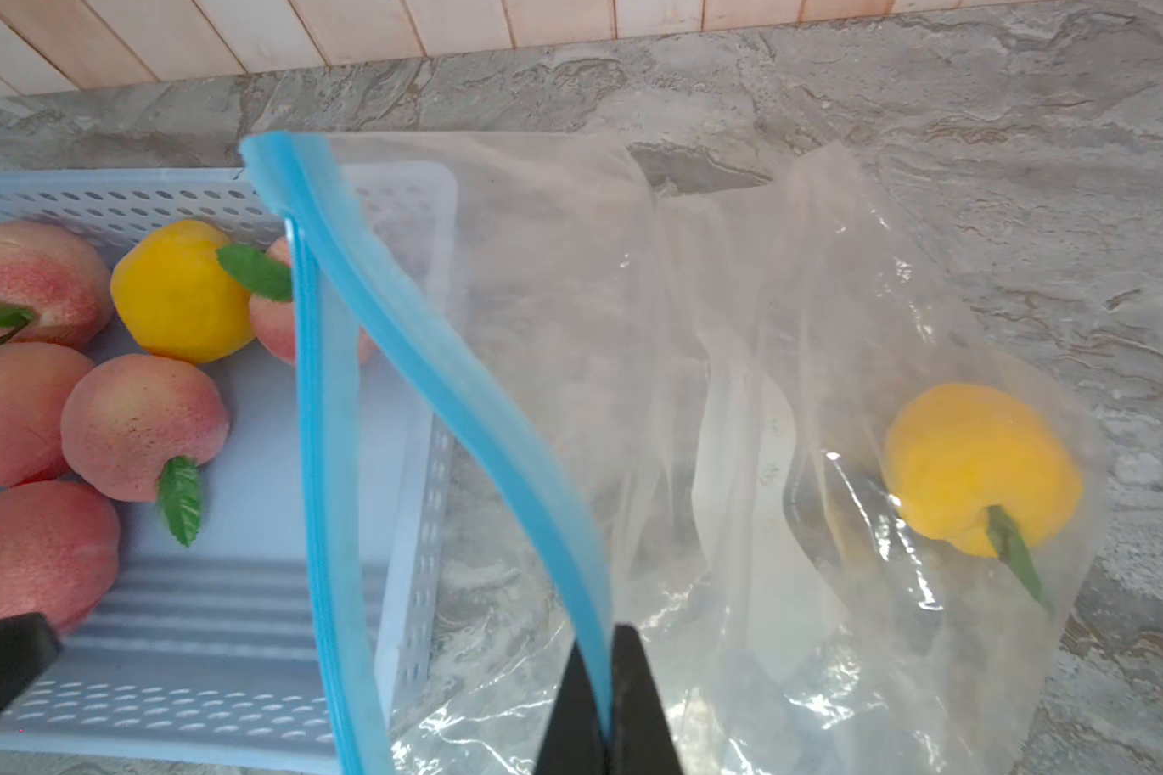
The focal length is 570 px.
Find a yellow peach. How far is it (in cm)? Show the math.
Location: (980, 468)
Opposite edges: (951, 544), (1029, 406)
Size in the image = sqrt((1029 - 951)^2 + (544 - 406)^2) = 159 px
Physical size: about 7.6 cm
Distance = focal length * physical size / size in the image = 570 * 7.6 / 159 = 27.2 cm
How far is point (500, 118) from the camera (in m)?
0.421
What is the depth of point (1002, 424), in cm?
27.6
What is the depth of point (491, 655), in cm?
29.9
